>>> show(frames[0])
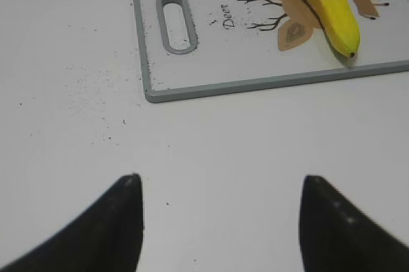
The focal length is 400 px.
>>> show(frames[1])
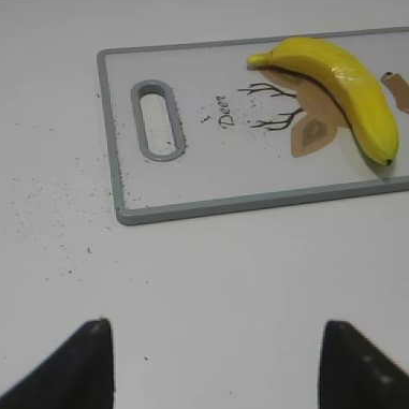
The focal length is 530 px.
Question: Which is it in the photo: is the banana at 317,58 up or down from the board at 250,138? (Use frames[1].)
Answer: Up.

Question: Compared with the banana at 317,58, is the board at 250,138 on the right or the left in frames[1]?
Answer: Left.

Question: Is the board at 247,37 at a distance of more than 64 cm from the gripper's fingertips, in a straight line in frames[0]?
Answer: No.

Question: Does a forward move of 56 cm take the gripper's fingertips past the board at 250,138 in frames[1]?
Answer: Yes.

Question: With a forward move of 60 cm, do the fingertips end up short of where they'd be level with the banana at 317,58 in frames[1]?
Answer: No.

